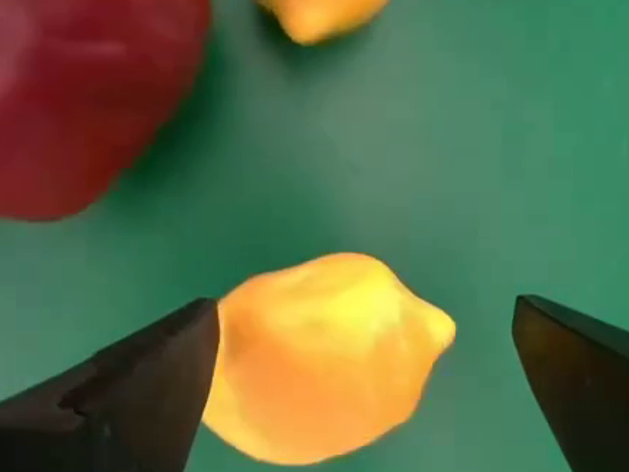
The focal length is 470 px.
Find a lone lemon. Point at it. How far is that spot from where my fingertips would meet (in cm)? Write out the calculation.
Where the fingertips would meet: pixel (360, 324), depth ≈ 10.9 cm
Lone lemon: pixel (320, 355), depth ≈ 12.1 cm
Forward = object depth − fingertip depth = 12.1 − 10.9 = 1.2 cm
Right of the fingertips ≈ -0.9 cm
Down from the fingertips ≈ 1.0 cm
Distance = √(forward² + right² + down²) = √(1.2² + (-0.9)² + 1.0²) = 1.8 cm
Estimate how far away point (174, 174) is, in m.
0.152
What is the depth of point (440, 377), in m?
0.163
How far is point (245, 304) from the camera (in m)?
0.127
